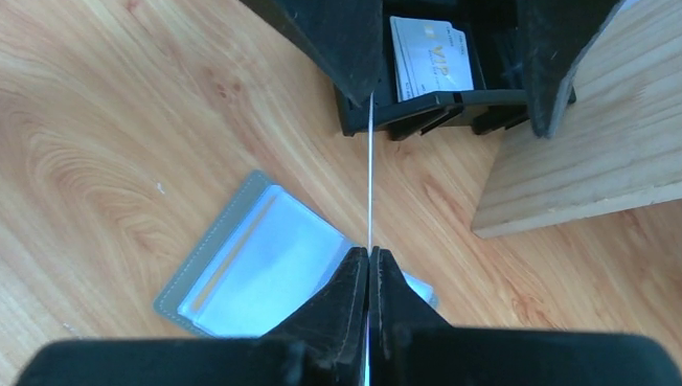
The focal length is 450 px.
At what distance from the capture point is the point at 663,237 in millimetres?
487

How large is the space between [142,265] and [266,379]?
0.25m

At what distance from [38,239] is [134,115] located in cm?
8.5

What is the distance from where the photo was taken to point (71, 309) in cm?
23.8

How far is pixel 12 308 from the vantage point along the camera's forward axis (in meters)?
0.23

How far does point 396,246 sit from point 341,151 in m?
0.08

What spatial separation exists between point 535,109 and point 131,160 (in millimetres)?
233

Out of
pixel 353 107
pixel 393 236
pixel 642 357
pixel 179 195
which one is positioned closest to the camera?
pixel 642 357

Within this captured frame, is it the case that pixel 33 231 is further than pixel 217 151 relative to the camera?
No

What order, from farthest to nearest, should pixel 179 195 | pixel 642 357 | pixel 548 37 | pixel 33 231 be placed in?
pixel 179 195 → pixel 33 231 → pixel 548 37 → pixel 642 357

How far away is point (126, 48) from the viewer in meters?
0.28

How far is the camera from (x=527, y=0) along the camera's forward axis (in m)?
0.08

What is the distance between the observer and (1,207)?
23.6 centimetres

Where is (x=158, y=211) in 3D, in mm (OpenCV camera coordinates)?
(-106, 11, 267)

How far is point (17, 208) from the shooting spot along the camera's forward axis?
9.39 inches

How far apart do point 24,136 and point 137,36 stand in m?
0.09

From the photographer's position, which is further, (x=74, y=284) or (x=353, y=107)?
(x=353, y=107)

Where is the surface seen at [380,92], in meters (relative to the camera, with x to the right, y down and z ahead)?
(0.031, -0.078, 0.352)

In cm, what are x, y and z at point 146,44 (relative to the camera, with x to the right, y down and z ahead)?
(-12.0, -9.2, 28.7)

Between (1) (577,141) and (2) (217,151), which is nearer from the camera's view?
(2) (217,151)

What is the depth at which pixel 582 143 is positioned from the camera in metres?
0.30

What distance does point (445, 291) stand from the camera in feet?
1.11

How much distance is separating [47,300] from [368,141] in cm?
22.3
